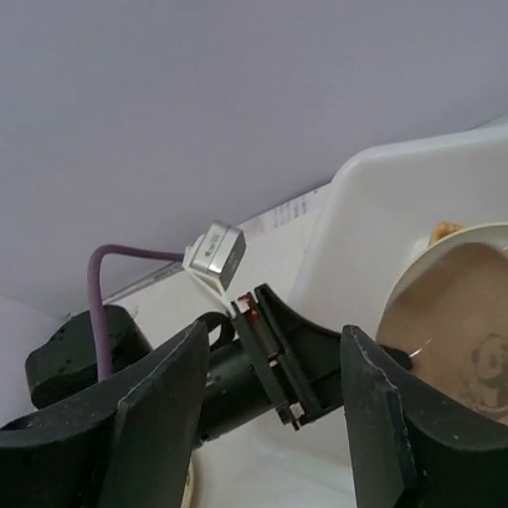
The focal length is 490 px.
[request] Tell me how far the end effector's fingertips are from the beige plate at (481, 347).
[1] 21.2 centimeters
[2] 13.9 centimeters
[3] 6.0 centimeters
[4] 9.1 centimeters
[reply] 1
